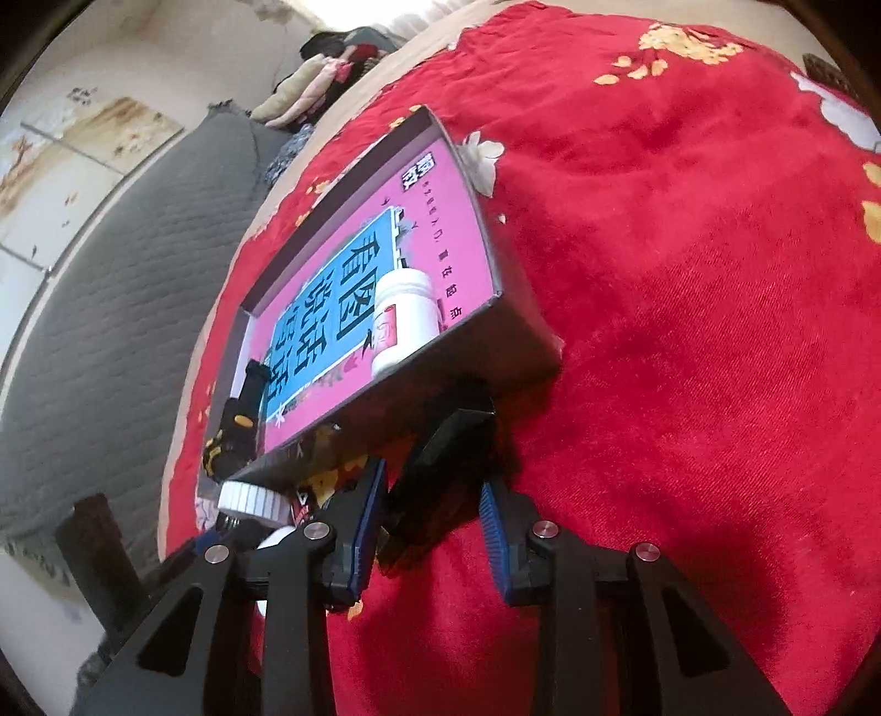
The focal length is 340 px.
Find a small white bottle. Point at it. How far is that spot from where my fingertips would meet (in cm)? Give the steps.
Where the fingertips would meet: pixel (437, 471), depth ≈ 12.9 cm
Small white bottle: pixel (405, 309), depth ≈ 11.8 cm
Forward = object depth − fingertip depth = 11.8 − 12.9 = -1.1 cm
Right of the fingertips ≈ -1.1 cm
Down from the fingertips ≈ -6.1 cm
Distance = √(forward² + right² + down²) = √((-1.1)² + (-1.1)² + (-6.1)²) = 6.3 cm
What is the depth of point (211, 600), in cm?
4.6
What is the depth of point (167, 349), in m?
0.70
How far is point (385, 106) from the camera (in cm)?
39.4
